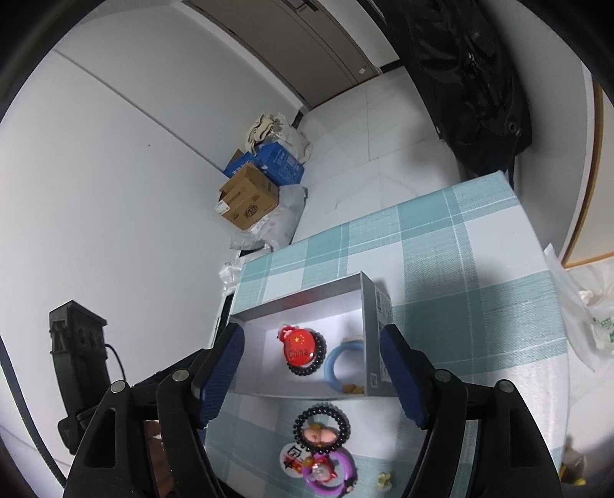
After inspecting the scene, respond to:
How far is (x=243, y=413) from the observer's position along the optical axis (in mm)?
260

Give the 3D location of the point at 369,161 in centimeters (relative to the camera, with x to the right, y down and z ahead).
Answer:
(27.7, -50.9, 105.9)

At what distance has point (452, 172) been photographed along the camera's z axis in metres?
0.721

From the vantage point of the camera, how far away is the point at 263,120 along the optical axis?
119.3 cm

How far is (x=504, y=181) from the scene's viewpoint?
18.3cm

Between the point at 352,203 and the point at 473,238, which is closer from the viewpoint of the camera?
the point at 473,238

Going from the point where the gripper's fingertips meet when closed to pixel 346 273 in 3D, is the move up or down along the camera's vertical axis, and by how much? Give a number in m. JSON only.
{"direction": "up", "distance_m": 0.027}

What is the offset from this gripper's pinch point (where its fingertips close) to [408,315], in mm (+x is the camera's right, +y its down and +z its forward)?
(88, 10, 74)

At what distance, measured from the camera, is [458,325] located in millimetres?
166

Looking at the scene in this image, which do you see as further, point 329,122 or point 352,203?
point 329,122

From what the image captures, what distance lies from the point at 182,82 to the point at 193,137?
1.647 ft

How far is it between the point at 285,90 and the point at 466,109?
7.592 ft

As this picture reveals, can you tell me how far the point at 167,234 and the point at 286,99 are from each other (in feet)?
6.205

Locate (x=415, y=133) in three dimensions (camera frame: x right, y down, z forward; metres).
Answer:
(0.499, -0.644, 0.944)

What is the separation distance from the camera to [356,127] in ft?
4.333

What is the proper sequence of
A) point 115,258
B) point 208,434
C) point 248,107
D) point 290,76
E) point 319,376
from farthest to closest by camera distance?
point 290,76 > point 248,107 > point 115,258 > point 208,434 > point 319,376

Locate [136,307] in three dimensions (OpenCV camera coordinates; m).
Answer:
(-0.737, 0.177, 0.775)

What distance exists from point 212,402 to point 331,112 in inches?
84.04

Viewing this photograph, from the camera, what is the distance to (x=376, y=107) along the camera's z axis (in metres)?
1.302

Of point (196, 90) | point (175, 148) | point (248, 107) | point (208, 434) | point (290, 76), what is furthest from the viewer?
point (290, 76)

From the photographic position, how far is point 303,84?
6.064ft

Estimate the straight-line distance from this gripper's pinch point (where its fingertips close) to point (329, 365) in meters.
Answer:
0.110

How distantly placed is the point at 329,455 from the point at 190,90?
181.5cm

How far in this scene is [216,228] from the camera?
3.842ft

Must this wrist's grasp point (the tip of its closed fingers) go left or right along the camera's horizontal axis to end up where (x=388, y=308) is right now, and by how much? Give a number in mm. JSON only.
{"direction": "right", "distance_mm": 69}

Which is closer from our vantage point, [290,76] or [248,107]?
[248,107]

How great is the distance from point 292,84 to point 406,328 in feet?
8.260
